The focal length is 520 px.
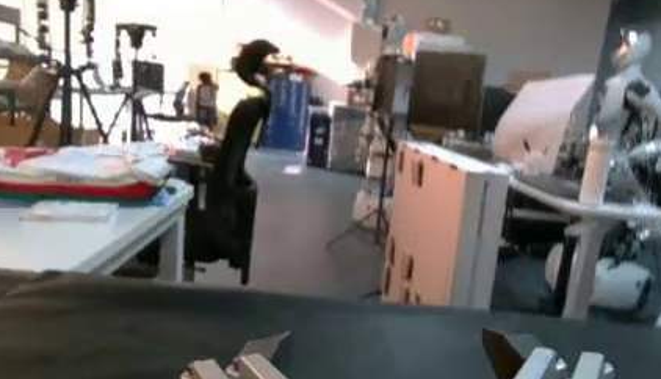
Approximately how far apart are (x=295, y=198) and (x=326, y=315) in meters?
4.052

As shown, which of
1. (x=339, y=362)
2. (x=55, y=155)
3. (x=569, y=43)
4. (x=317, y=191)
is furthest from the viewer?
(x=569, y=43)

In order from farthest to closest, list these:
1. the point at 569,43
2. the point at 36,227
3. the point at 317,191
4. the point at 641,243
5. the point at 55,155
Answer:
the point at 569,43
the point at 317,191
the point at 641,243
the point at 55,155
the point at 36,227

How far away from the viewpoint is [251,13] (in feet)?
23.163

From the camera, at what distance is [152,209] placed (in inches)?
37.74

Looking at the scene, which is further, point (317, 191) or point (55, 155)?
point (317, 191)

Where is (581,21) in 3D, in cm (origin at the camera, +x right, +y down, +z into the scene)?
(364.9, -243.8, 731.8)

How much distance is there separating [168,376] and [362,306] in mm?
240

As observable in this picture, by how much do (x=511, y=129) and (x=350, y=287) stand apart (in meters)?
1.261

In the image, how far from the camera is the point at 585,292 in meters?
1.519

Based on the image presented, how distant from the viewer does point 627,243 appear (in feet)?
6.786

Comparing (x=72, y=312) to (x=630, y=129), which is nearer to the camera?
(x=72, y=312)

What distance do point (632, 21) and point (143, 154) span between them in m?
7.788

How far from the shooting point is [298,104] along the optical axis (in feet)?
24.167

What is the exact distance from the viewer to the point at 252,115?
183.9 cm

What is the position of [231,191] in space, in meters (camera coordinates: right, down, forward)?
(-0.361, 0.011, 1.924)

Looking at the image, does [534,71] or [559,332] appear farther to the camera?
[534,71]

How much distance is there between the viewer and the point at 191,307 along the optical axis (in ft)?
1.828

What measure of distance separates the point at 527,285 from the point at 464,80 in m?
1.484

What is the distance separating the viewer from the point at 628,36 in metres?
2.742

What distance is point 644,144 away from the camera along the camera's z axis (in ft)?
8.416

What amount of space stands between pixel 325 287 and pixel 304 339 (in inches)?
87.84

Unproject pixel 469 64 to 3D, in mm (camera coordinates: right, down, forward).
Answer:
(586, -522, 2159)
